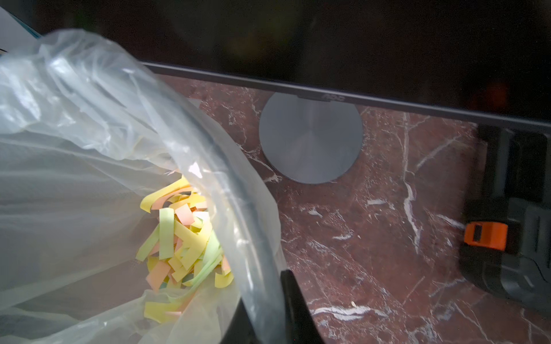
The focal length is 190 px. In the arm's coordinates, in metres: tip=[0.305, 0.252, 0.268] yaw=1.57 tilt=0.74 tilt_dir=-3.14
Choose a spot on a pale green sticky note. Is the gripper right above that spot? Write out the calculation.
Pale green sticky note: at (165, 211)
Spot straight below the gripper: (272, 279)
Error right in the image ~ -0.128 m
Error up in the image ~ 0.038 m
Image right, in the arm's axes = (cos(yaw), sin(yaw)) = (cos(1.57), sin(1.57)) = (0.001, 1.000)
Image up, in the arm's axes = (-sin(yaw), cos(yaw)) = (-1.000, 0.001)
Move = error right * image right + error up * image up = -0.128 * (0.001, 1.000) + 0.038 * (-1.000, 0.001) = (-0.038, -0.128) m
Target = tip + move = (0.305, 0.252) + (-0.038, -0.128) = (0.267, 0.124) m
Distance to move = sqrt((-0.038)**2 + (-0.128)**2) = 0.134 m
Lined up (within 0.02 m)? 0.134 >= 0.02, so no
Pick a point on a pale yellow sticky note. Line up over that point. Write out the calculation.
Pale yellow sticky note: at (175, 187)
Spot straight below the gripper: (272, 279)
Error right in the image ~ -0.119 m
Error up in the image ~ 0.066 m
Image right, in the arm's axes = (cos(yaw), sin(yaw)) = (cos(1.57), sin(1.57)) = (0.001, 1.000)
Image up, in the arm's axes = (-sin(yaw), cos(yaw)) = (-1.000, 0.001)
Move = error right * image right + error up * image up = -0.119 * (0.001, 1.000) + 0.066 * (-1.000, 0.001) = (-0.066, -0.119) m
Target = tip + move = (0.305, 0.252) + (-0.066, -0.119) = (0.239, 0.133) m
Distance to move = sqrt((-0.066)**2 + (-0.119)**2) = 0.136 m
Lined up to begin with (within 0.02 m)? 0.136 >= 0.02, so no
